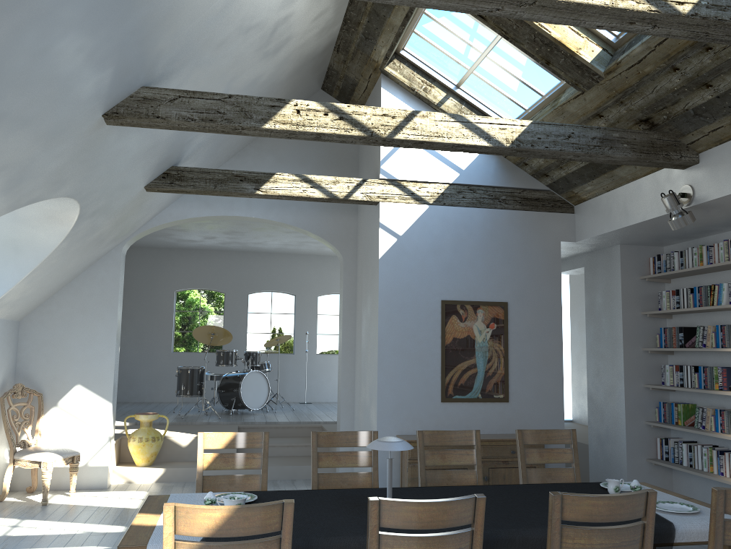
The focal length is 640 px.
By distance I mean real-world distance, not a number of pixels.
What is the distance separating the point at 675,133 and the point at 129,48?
13.5 ft

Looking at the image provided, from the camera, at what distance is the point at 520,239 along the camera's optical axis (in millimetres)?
6926

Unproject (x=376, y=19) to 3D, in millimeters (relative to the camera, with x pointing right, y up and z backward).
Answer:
(101, 2387, -5986)

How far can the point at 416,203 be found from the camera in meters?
6.76

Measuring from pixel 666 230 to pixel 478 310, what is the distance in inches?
78.9

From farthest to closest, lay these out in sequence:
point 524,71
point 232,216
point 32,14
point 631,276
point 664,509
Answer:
point 232,216 > point 631,276 > point 524,71 > point 664,509 > point 32,14

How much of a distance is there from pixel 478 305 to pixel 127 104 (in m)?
3.98

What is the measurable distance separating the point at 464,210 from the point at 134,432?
4596mm

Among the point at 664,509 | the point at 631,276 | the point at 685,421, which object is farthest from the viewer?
the point at 631,276

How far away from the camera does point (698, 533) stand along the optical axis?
3115mm

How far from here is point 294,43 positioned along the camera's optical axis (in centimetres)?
587

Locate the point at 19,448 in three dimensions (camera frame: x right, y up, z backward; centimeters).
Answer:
(-374, -188, -690)

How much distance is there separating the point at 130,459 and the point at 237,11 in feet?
18.4

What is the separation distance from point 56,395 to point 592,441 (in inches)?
241

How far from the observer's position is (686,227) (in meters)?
6.15

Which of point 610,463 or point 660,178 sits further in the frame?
point 610,463

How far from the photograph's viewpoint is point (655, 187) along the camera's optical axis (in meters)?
5.72

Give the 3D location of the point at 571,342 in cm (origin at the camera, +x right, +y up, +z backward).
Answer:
(328, -107, -1018)

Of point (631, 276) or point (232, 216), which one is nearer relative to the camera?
point (631, 276)

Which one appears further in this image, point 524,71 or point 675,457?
point 675,457

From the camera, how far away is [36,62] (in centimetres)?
329

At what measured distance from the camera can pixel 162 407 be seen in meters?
11.1

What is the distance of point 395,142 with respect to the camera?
188 inches
